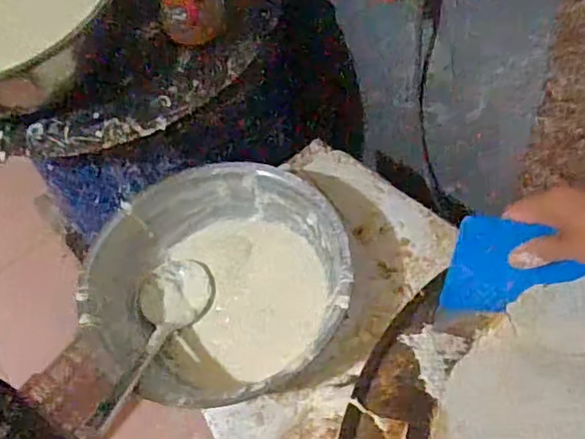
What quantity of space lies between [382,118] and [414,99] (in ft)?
0.382

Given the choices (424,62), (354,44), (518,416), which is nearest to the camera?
(518,416)

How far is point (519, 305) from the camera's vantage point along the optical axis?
0.493 metres

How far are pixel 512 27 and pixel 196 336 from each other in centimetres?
61.4

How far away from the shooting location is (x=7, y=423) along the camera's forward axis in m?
1.422

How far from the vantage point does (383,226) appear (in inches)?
36.60

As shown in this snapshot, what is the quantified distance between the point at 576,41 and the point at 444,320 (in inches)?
16.04

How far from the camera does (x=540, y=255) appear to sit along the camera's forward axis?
0.478 m

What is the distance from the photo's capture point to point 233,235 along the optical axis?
3.046 ft

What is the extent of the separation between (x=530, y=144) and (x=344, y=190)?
29.3 centimetres

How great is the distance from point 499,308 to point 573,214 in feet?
0.322

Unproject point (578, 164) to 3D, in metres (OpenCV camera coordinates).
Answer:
(0.392, -0.075, 0.798)

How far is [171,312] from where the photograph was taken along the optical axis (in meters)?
0.899

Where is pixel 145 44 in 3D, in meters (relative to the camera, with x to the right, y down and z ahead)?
(-0.213, -0.254, 0.846)

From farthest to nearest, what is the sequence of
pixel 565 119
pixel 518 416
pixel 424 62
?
pixel 424 62 > pixel 565 119 > pixel 518 416

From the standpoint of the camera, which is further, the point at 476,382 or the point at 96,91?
the point at 96,91

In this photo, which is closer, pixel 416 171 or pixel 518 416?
pixel 518 416

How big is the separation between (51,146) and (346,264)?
0.473 meters

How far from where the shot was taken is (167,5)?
0.838 m

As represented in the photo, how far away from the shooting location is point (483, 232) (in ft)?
1.617

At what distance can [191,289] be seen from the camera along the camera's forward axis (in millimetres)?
908

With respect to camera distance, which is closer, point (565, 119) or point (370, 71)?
point (565, 119)

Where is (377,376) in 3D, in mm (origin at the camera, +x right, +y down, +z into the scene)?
(74, 136, 506)
